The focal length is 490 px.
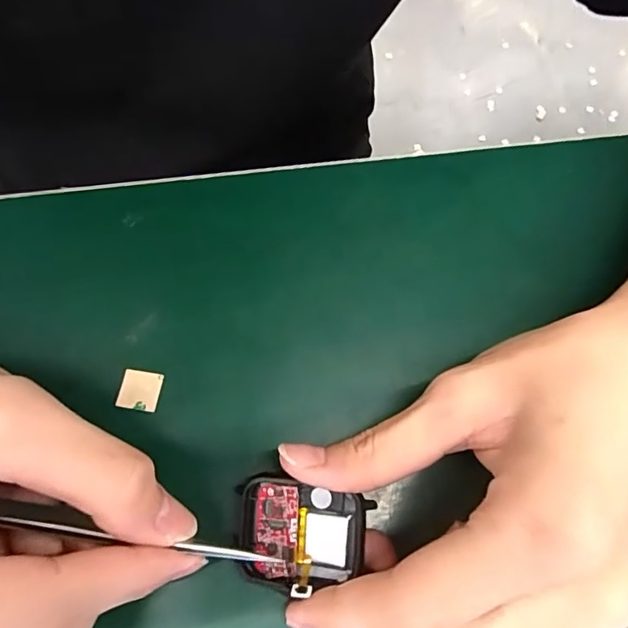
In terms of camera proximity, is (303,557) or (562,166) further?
(562,166)

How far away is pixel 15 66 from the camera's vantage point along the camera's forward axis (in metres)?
0.340

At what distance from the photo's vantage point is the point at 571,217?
238 millimetres

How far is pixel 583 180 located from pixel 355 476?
190mm

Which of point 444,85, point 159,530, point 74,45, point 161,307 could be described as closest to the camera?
point 159,530

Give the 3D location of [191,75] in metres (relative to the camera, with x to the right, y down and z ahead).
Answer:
(-0.090, -0.174, 0.361)

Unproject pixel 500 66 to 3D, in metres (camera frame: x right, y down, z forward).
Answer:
(0.487, -0.648, 1.293)

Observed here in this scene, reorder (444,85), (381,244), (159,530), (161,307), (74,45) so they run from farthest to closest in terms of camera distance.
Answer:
(444,85) → (74,45) → (381,244) → (161,307) → (159,530)

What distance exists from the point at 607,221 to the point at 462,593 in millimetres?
187

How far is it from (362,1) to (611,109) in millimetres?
1258

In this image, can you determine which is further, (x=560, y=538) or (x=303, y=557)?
(x=303, y=557)

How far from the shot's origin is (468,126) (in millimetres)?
1225

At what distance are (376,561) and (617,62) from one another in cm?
162.6

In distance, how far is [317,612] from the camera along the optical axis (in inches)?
6.09

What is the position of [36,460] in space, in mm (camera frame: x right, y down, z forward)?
(-76, 40, 135)

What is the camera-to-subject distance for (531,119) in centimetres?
124.5

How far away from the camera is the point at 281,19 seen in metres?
0.324

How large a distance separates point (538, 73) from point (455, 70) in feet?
0.806

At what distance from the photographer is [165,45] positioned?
1.146ft

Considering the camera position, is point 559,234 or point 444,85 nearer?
point 559,234

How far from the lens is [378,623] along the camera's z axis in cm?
13.8

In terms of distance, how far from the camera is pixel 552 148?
25.6 centimetres

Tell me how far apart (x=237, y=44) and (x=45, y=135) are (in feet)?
0.547
